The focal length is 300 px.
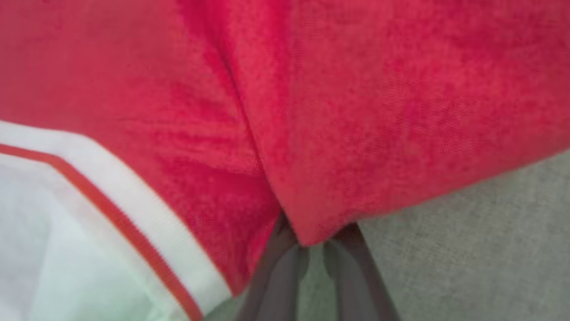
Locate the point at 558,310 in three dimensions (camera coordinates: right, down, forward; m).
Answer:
(0.097, 0.053, 0.095)

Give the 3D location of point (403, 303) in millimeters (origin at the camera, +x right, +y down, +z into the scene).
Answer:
(41, 49, 98)

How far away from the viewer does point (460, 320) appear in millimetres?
96

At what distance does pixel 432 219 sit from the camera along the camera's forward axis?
0.099m

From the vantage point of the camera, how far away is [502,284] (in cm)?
9.6

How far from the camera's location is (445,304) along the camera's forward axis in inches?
3.82

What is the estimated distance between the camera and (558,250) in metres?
0.096

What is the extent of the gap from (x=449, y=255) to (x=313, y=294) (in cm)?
4.9

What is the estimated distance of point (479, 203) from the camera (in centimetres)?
9.9

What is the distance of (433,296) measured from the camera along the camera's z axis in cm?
9.7

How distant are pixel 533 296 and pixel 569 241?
0.93 inches

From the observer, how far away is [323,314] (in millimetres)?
100

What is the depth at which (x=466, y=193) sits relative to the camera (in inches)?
3.90

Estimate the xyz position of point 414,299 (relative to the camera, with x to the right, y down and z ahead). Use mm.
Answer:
(44, 48, 98)
